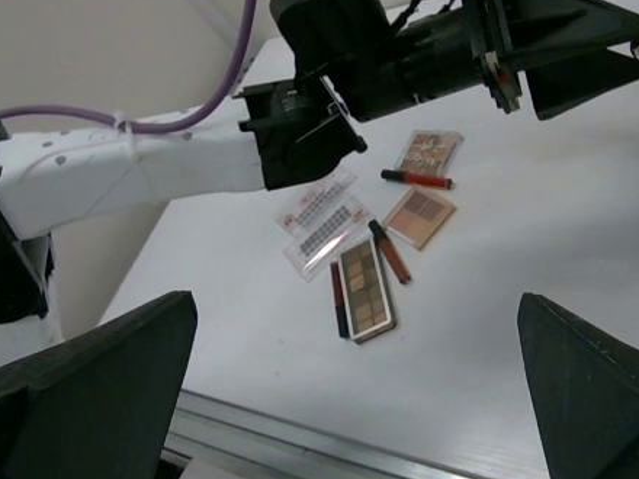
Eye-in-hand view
Work out how far the spot at (26, 89) is from the camera's viewpoint.
Answer:
about 910 mm
How far does the camera sit from the spot at (206, 183)?
Answer:
about 437 mm
Compute the depth of the spot at (546, 251) in camera coordinates.
Answer:
about 542 mm
What's the camera's distance to the spot at (340, 89)?
Answer:
about 411 mm
closer to camera: the spot at (164, 71) or the spot at (99, 148)?
Answer:
the spot at (99, 148)
Depth of the spot at (118, 182) from the viewer?
Answer:
about 421 mm
